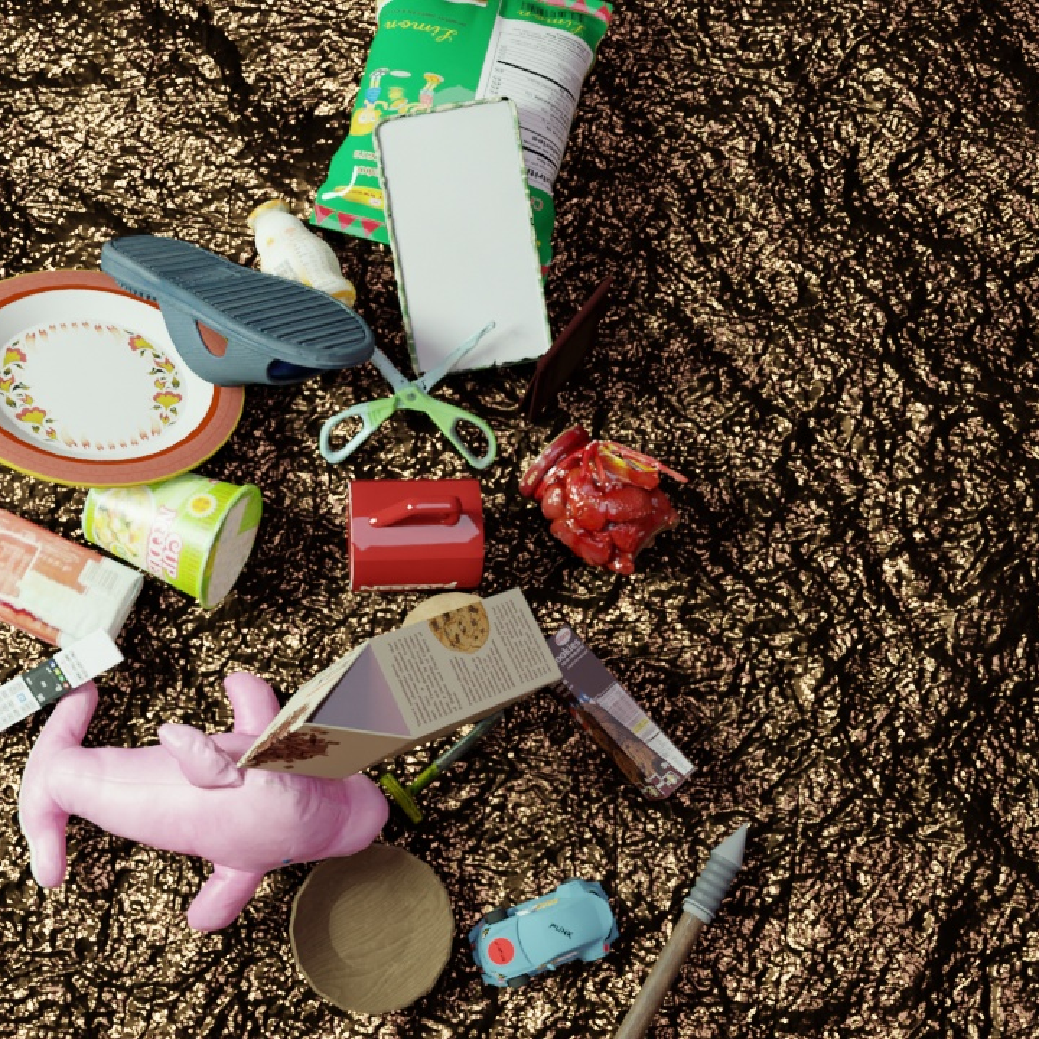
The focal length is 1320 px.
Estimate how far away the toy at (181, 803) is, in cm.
92.3
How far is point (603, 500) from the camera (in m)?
0.958
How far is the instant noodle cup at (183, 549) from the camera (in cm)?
98.7
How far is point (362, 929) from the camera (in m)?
0.937
